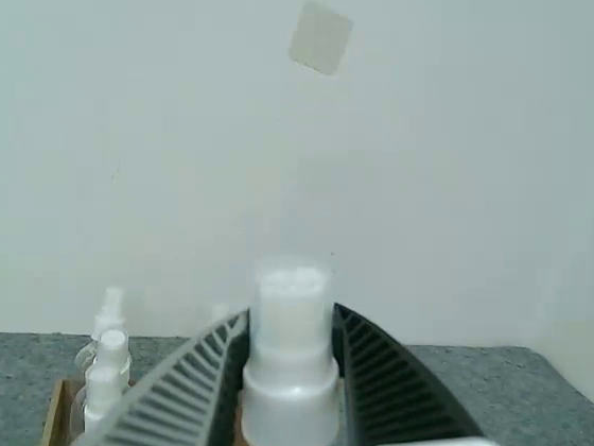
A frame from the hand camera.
Okay, pixel [83, 152] versus pixel [186, 263]: which one's closer to the camera? Answer: pixel [83, 152]
I want to know how far pixel [431, 17] is from the camera. (in inches) Answer: ~19.7 inches
So how far away from us is pixel [189, 122] in this picture (inches)? Answer: ~18.3 inches
Give me the depth of pixel [493, 31]. (in inches) Answer: ~20.7 inches
Of pixel [528, 293] and pixel [100, 406], which is a longer way from the camera? Answer: pixel [528, 293]
What is the direct line distance between pixel [83, 152] and pixel [189, 122] (inches)? Answer: ~3.9 inches
Kindly provide the distance between pixel [431, 17] and pixel [100, 406]. (in inches) Answer: ~18.3 inches
